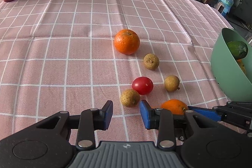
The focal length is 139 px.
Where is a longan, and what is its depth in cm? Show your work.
Location: (129, 98)
Endpoints: (120, 98), (140, 98)
Size in the image = 140 - 120 = 20 px
Physical size ~ 2.6 cm
Depth = focal length * physical size / size in the image = 139 * 2.6 / 20 = 18.1 cm
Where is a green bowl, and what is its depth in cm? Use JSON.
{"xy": [228, 65], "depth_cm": 20.3}
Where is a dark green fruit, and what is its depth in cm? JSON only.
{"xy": [237, 49], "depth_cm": 17.3}
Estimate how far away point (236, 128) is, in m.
0.200
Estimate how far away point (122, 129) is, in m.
0.166
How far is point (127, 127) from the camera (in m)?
0.169
